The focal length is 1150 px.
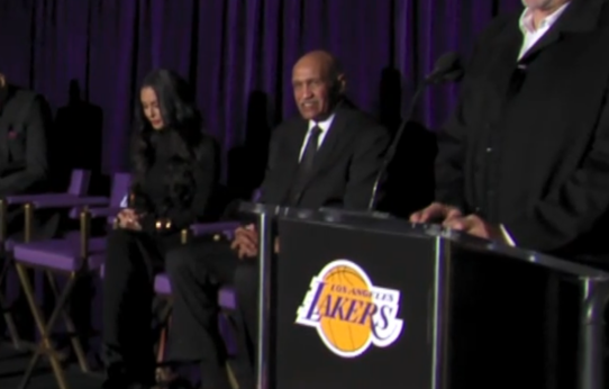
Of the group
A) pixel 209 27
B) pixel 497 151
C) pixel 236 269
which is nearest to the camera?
pixel 497 151

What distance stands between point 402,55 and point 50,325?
5.54ft

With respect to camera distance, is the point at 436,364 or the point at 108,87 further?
the point at 108,87

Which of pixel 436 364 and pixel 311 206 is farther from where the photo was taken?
pixel 311 206

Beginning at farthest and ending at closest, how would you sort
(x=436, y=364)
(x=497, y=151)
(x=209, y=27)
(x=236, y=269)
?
(x=209, y=27), (x=236, y=269), (x=497, y=151), (x=436, y=364)

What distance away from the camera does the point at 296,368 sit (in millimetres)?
2234

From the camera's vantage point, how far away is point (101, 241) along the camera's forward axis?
442cm

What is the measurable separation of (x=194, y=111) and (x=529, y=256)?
2.64 metres

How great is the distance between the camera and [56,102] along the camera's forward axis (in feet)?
19.1

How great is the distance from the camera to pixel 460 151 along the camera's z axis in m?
2.72

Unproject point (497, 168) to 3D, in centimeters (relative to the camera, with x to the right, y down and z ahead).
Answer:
(42, -6, 253)

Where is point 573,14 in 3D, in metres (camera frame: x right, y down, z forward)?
(0.56, -0.38, 2.46)

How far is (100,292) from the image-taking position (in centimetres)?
532

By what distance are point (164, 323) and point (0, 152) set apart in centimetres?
126

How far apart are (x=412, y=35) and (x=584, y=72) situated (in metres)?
1.72

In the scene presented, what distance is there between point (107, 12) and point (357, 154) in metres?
2.32

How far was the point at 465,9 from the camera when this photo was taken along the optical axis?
12.9ft

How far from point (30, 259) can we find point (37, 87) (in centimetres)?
191

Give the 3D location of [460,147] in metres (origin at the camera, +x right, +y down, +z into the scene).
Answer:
(0.36, -0.11, 2.72)

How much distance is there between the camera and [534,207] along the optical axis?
242 centimetres

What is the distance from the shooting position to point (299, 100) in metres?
3.81

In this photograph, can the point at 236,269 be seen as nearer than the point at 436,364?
No

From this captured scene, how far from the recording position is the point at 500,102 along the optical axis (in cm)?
253
